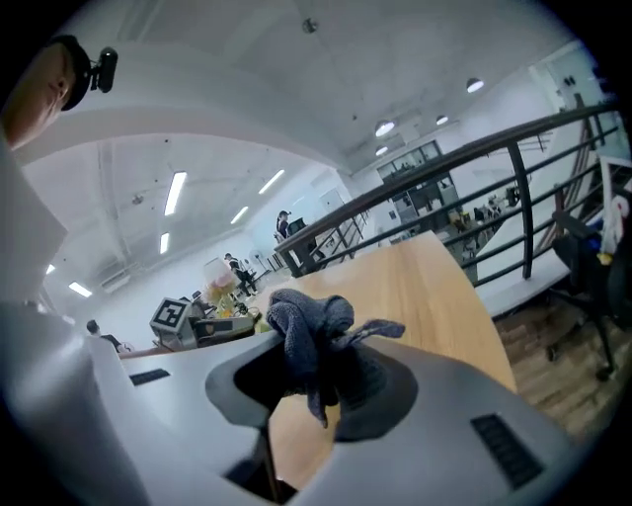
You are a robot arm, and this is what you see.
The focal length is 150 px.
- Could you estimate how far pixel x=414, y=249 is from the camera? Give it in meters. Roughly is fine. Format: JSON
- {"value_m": 0.51}
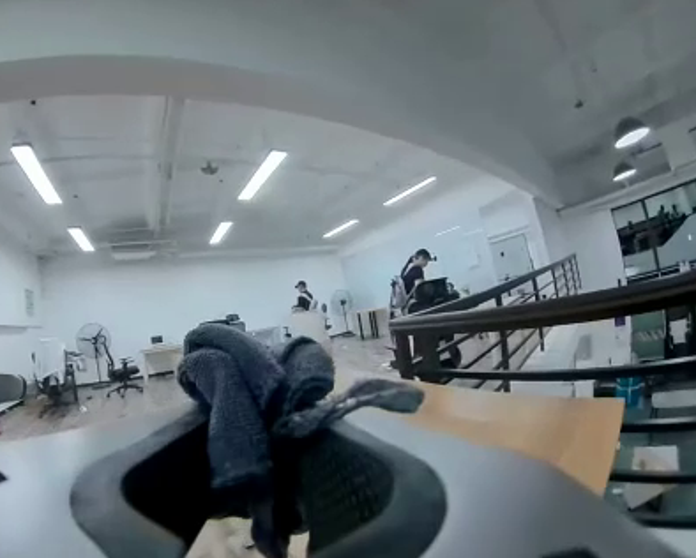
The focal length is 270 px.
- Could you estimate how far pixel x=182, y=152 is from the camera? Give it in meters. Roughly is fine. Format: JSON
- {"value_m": 2.83}
